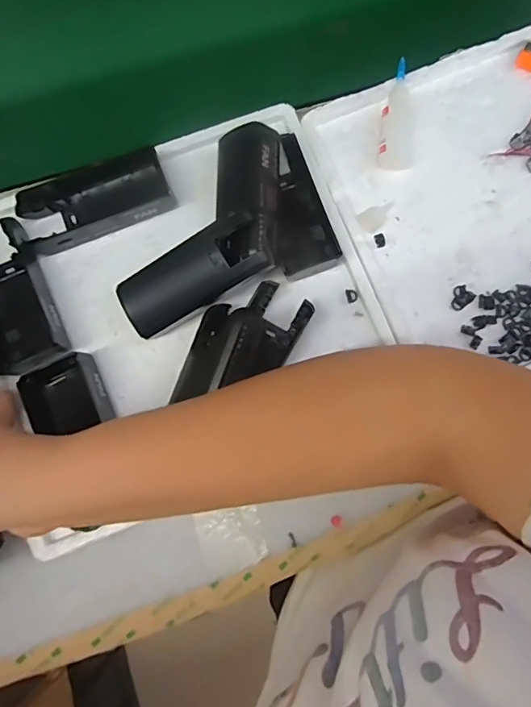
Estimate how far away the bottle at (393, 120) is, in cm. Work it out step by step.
Opposite edges: (401, 57), (401, 170)
True size ≈ 8.9 cm
Apparent size = 170 - 57 = 113 px
Focal length ≈ 500 px
Depth = focal length × true size / apparent size = 500 × 8.9 / 113 = 39.4 cm
